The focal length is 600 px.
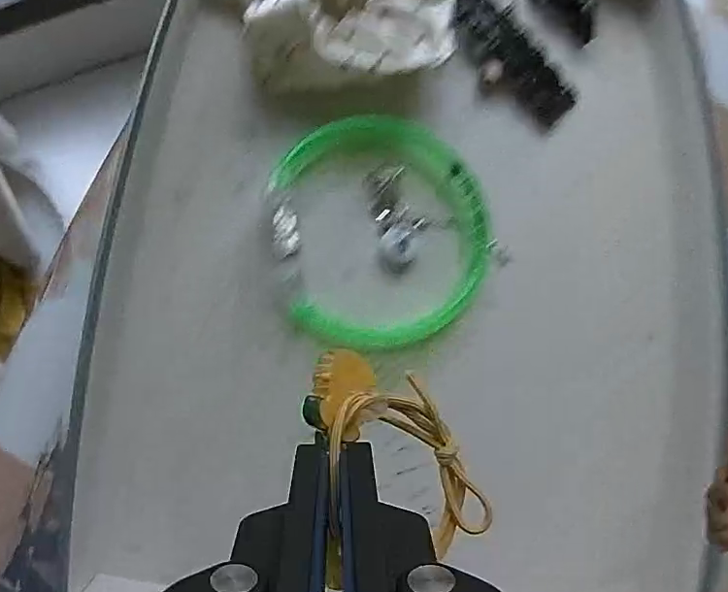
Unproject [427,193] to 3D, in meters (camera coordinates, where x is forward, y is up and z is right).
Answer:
(0.213, 0.037, 0.023)

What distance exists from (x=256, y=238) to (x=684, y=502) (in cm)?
18.7

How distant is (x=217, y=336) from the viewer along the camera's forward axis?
0.191 m

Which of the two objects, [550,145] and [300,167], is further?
[550,145]

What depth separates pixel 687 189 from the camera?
22.5cm

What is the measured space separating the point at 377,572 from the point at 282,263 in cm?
13.0

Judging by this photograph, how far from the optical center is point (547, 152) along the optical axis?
8.92 inches

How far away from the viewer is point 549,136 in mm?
229

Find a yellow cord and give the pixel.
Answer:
(408, 441)

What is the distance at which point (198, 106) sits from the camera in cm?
20.7

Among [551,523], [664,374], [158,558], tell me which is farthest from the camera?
[664,374]

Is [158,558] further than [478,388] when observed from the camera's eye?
No

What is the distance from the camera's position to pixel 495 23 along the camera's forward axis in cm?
22.8

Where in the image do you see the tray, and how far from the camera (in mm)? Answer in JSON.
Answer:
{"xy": [699, 188], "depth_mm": 216}

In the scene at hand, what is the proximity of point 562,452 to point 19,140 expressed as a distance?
85.9 centimetres

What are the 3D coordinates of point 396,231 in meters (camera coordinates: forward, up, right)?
(0.204, 0.022, 0.011)

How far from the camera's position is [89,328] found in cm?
15.5

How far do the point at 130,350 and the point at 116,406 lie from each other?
19 millimetres

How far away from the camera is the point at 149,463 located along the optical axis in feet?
0.588
